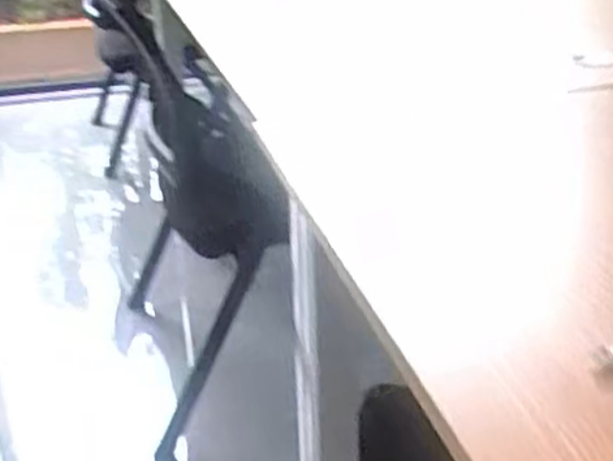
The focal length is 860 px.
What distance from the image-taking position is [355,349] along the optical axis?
100.0 centimetres

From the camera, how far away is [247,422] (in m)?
1.653

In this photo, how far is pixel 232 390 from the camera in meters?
1.790

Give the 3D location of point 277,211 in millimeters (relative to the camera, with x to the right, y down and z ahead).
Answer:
(-44, -30, 1361)

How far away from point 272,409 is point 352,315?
0.720 metres

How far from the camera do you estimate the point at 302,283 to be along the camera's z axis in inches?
37.07

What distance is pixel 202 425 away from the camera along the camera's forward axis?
167.7 cm

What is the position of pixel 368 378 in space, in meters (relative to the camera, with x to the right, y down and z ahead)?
(0.075, 0.174, 1.028)

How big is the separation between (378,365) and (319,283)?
0.147 m

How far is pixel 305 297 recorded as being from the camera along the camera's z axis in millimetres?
955

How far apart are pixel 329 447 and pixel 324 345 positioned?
16.6 centimetres

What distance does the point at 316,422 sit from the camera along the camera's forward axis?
1084 mm

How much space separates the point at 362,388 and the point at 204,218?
0.510 m

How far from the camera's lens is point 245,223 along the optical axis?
1404mm

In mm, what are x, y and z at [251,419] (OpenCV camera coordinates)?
(-100, 354, 1651)

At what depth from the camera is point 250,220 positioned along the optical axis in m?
1.393
